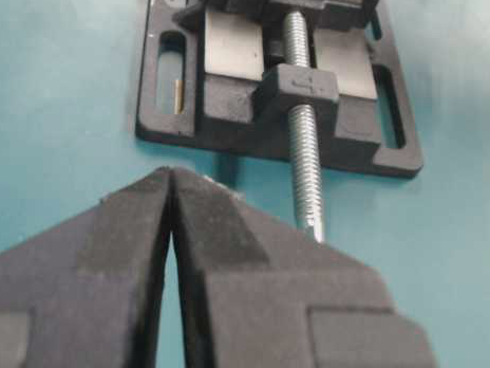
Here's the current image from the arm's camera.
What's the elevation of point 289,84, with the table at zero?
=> 5.4cm.
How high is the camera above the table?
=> 28.1cm.
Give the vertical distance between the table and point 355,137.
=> 2.8cm.
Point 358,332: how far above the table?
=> 22.6cm.
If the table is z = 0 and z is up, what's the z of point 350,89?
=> 3.1cm.
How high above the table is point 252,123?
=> 2.6cm.
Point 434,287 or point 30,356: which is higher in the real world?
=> Point 30,356.
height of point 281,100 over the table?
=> 4.8cm.
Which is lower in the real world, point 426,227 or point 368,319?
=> Point 426,227.
